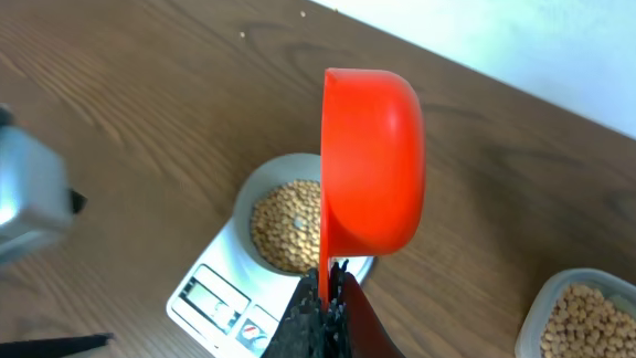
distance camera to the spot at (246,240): 333mm
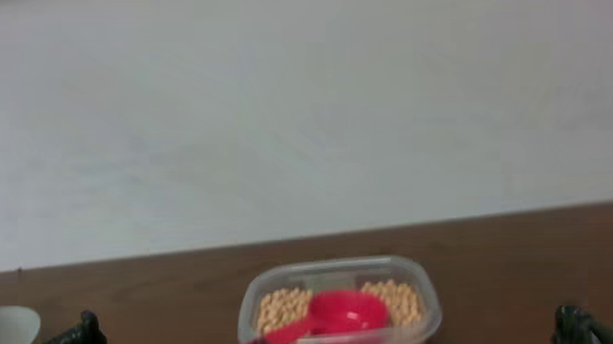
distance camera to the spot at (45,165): 606mm
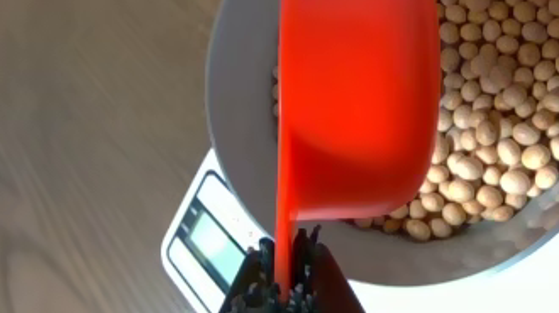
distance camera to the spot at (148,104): 313mm
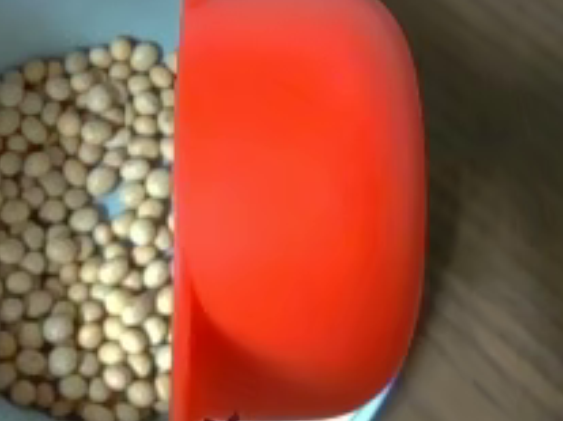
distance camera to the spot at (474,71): 275mm
